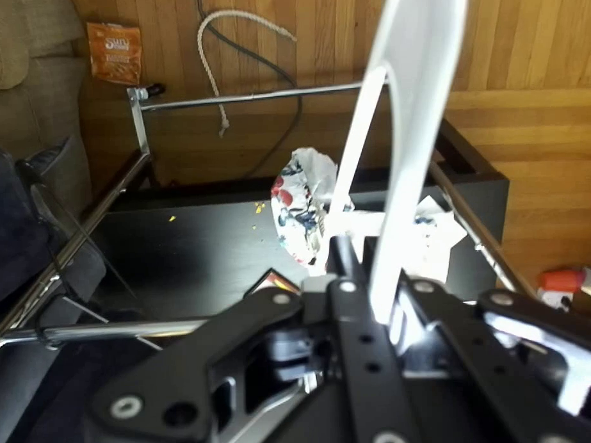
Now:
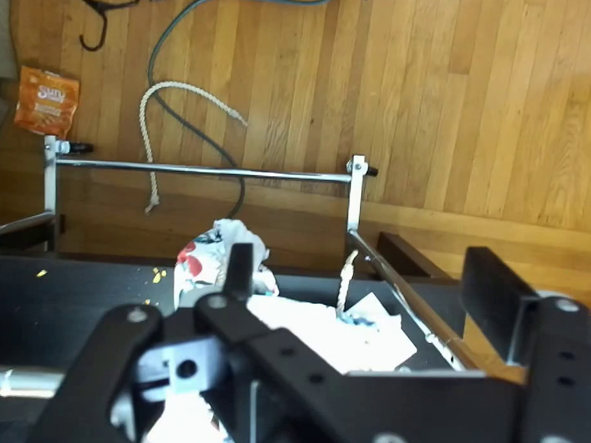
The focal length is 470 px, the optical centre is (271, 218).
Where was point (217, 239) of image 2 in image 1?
[298, 169]
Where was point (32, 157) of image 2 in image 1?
[115, 103]
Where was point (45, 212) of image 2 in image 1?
[143, 154]
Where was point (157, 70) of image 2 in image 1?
[205, 0]
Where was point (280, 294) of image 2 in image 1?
[355, 208]
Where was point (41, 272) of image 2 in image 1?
[172, 218]
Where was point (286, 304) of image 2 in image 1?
[361, 216]
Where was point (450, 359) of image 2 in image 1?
[492, 263]
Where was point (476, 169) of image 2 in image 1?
[518, 44]
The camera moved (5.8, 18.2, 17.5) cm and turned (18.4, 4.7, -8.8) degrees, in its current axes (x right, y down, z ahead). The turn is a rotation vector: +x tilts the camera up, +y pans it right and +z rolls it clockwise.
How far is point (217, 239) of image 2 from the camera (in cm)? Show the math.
In image 1: (298, 169)
Lens distortion: small
Without the rotation = (298, 169) rotated by (-18.4, -4.7, 8.8) degrees = (255, 323)
Shift in y = 323 - 239 = 84 px
Pixels from centre = 323 - 218 = 105 px
Depth = (focal length * move down - pixels from centre * move ahead) / shift = (470 * 18.2 - 105 * 17.5) / 84 = (8554 - 1837.5) / 84 = 6716.5 / 84 = 80.0 cm
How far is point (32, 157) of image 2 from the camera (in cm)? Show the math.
In image 1: (115, 103)
Lens distortion: small
Without the rotation = (115, 103) rotated by (-18.4, -4.7, 8.8) degrees = (85, 229)
Shift in y = 229 - 157 = 72 px
Pixels from centre = 229 - 218 = 11 px
Depth = (focal length * move down - pixels from centre * move ahead) / shift = (470 * 18.2 - 11 * 17.5) / 72 = (8554 - 192.5) / 72 = 8361.5 / 72 = 116.1 cm
